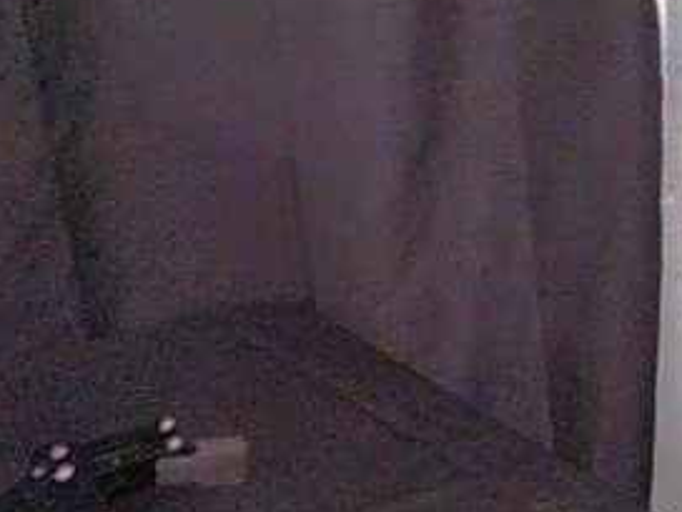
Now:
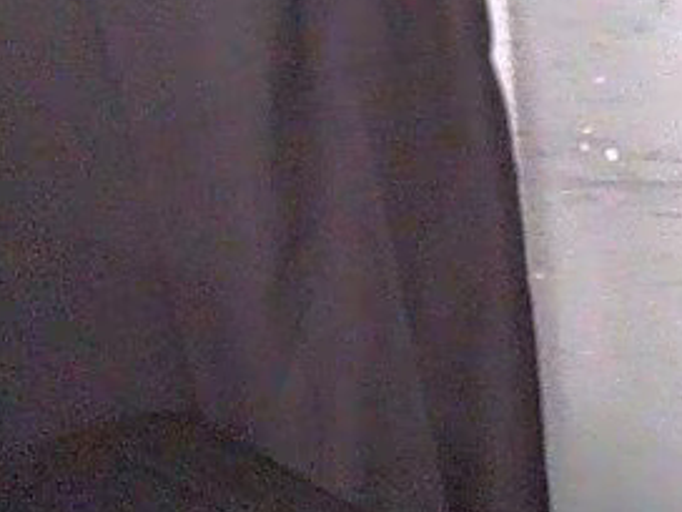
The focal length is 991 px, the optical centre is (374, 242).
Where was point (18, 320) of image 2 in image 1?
[152, 195]
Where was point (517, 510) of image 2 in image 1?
[621, 431]
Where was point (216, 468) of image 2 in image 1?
[337, 357]
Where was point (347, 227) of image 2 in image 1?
[480, 131]
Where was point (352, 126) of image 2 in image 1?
[496, 29]
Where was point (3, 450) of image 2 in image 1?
[128, 320]
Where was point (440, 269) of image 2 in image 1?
[570, 183]
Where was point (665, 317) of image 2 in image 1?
out of view
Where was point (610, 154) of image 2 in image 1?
out of view
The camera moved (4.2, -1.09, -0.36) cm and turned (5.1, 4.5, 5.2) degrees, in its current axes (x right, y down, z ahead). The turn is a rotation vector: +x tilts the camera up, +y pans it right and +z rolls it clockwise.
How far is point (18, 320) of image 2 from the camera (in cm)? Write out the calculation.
In image 1: (152, 195)
Lens distortion: small
Corrected for the turn = (152, 195) rotated by (-5.1, -4.5, -5.2) degrees = (69, 307)
Disparity in x = 69 - 18 = 51 px
Pixels from centre = 69 - 374 = -305 px
Depth = (focal length · move right - pixels from centre · move ahead) / disparity = (991 · 4.2 - (-305) · (-0.36)) / 51 = (4162.2 - 109.8) / 51 = 4052.4 / 51 = 79.5 cm
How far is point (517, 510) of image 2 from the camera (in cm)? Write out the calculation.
In image 1: (621, 431)
Lens distortion: small
Corrected for the turn = (621, 431) rotated by (-5.1, -4.5, -5.2) degrees = (564, 500)
Disparity in x = 564 - 517 = 47 px
Pixels from centre = 564 - 374 = 190 px
Depth = (focal length · move right - pixels from centre · move ahead) / disparity = (991 · 4.2 - 190 · (-0.36)) / 47 = (4162.2 - (-68.4)) / 47 = 4230.6 / 47 = 90.0 cm
